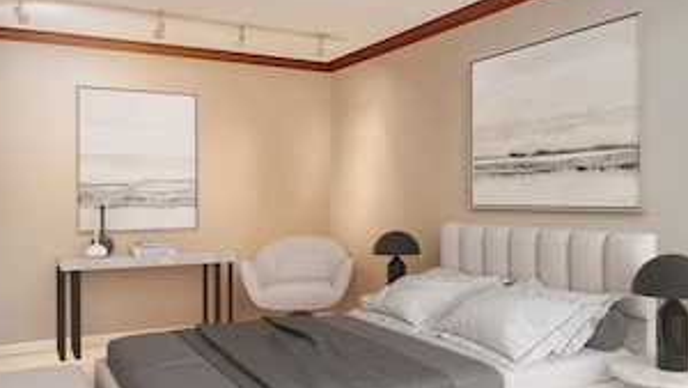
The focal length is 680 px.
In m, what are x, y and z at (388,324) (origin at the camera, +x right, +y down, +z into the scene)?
(0.26, 0.73, 3.80)

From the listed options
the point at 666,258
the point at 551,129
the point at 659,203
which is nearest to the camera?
the point at 666,258

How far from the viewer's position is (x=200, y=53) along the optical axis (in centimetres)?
625

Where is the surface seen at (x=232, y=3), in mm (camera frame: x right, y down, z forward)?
(-719, -1281, 4744)

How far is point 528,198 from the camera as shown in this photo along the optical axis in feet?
13.3

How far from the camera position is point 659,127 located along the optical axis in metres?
3.19

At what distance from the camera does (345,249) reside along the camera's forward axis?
6367 mm

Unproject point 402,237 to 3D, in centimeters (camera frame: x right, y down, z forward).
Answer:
(44, 32, 495)

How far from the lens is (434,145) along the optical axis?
5045mm

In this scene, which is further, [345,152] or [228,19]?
[345,152]

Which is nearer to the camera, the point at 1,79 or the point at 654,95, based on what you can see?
the point at 654,95

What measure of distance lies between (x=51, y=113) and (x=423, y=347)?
3.98 metres

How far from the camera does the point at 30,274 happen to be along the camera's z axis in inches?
227

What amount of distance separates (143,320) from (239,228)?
3.68ft

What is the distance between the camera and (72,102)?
19.3ft

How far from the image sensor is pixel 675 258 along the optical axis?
2.70 m

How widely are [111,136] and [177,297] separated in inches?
58.4

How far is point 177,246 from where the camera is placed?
20.3ft

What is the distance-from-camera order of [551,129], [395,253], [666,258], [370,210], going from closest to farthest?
[666,258]
[551,129]
[395,253]
[370,210]

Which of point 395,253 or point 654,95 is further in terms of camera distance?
point 395,253

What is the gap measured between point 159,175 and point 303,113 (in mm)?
1446

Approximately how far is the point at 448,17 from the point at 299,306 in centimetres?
251

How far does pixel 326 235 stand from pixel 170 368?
3850 millimetres
